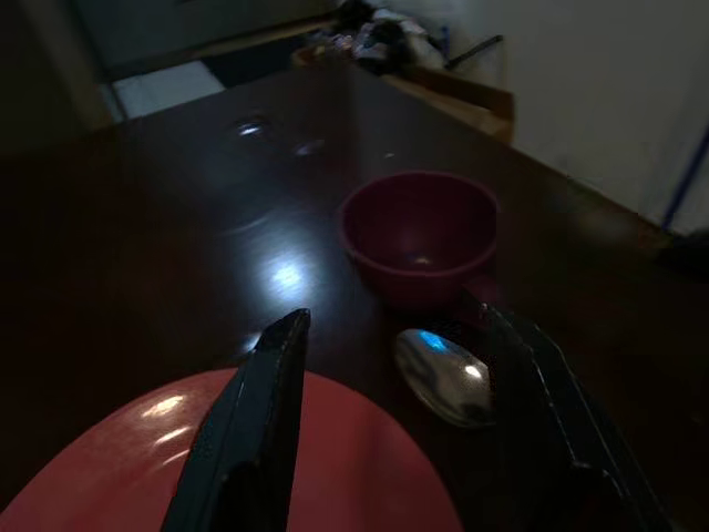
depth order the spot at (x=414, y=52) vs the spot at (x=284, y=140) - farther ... The spot at (x=414, y=52)
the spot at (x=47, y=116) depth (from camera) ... 89 cm
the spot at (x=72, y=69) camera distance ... 87 cm
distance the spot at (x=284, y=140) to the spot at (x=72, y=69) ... 66 cm
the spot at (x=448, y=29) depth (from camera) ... 137 cm
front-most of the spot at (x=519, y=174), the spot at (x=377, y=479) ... The spot at (x=377, y=479)
